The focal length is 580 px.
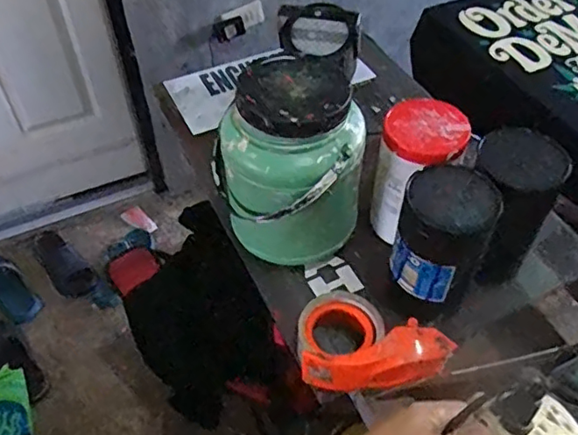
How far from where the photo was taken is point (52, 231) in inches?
79.04

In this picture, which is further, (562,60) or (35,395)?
(35,395)

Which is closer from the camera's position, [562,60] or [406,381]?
[406,381]

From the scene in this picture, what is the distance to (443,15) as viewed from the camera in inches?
45.78

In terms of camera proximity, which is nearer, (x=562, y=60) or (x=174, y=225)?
(x=562, y=60)

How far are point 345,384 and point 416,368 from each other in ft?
0.246

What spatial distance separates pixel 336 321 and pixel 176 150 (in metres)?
1.591

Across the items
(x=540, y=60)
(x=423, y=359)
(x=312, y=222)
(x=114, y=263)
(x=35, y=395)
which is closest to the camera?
(x=423, y=359)

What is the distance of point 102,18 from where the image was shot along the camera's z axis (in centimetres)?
190.9

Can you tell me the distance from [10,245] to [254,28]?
1095 millimetres

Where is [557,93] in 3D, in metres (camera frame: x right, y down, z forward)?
(0.463, -0.214, 0.997)

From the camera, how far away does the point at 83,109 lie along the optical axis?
198.0 centimetres

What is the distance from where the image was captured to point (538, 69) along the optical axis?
3.418 ft

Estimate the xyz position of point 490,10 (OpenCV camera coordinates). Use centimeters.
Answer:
(41.2, -42.3, 118.0)

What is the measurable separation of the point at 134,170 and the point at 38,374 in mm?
776

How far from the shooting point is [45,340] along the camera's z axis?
1828mm

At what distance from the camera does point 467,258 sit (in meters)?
0.623

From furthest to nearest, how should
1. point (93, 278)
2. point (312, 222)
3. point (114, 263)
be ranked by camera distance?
point (93, 278) → point (114, 263) → point (312, 222)

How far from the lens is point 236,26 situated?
1.842m

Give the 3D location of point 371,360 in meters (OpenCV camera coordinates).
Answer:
(0.083, 0.143, 0.578)

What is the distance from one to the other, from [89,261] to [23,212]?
287mm

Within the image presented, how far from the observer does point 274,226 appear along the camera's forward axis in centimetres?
66.4

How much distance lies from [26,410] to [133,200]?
835 mm
